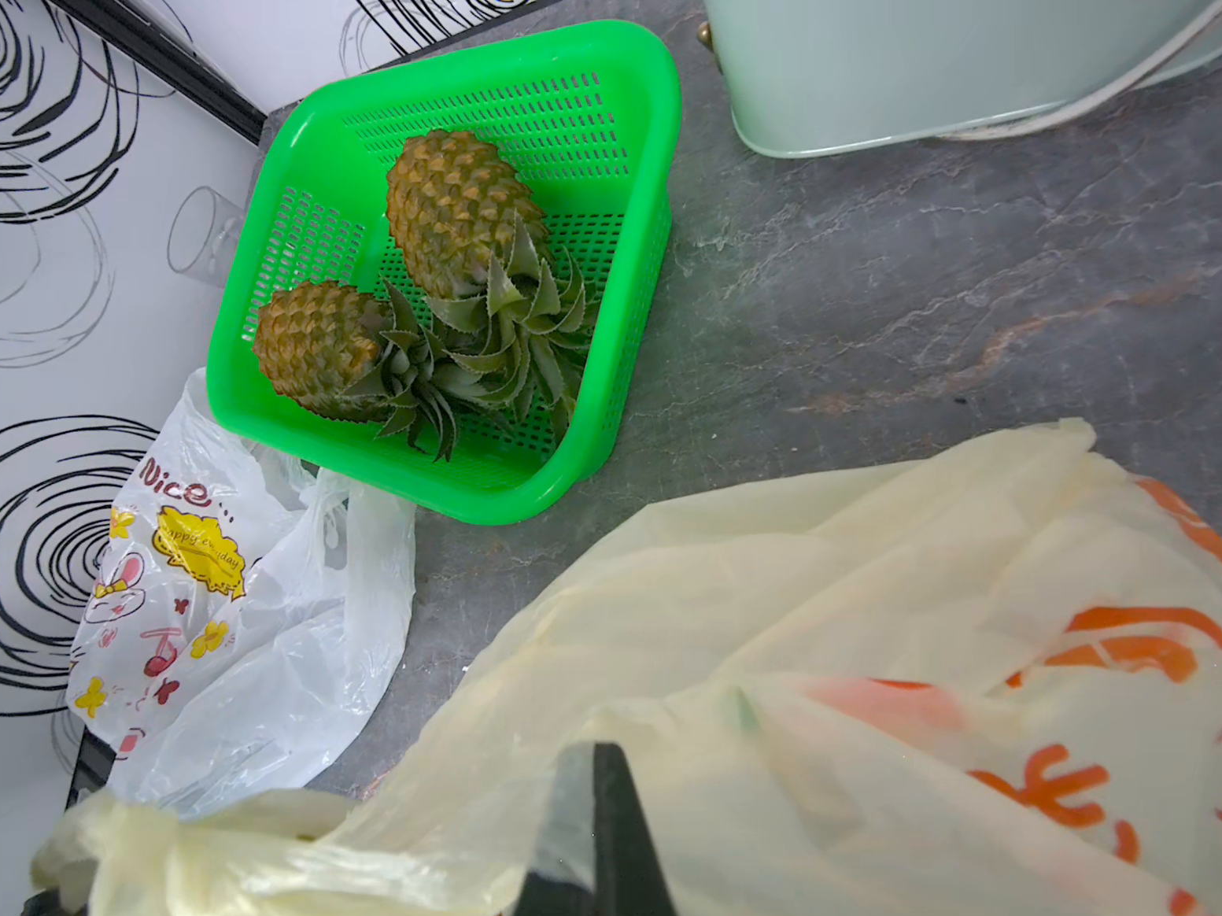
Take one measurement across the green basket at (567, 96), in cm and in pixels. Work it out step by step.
True span: about 26.6 cm
Opposite edges: (387, 490), (504, 41)
Span in the image = sqrt((504 - 387)^2 + (490 - 41)^2) = 464 px
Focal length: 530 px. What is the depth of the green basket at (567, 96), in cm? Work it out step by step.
Depth = focal length * true span / span in the image = 530 * 26.6 / 464 = 30.4 cm
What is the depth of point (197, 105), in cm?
66.3
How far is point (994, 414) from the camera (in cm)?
25.7
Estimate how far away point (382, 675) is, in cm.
40.9
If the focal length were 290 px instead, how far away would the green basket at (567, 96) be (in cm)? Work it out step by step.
Depth = focal length * true span / span in the image = 290 * 26.6 / 464 = 16.6 cm
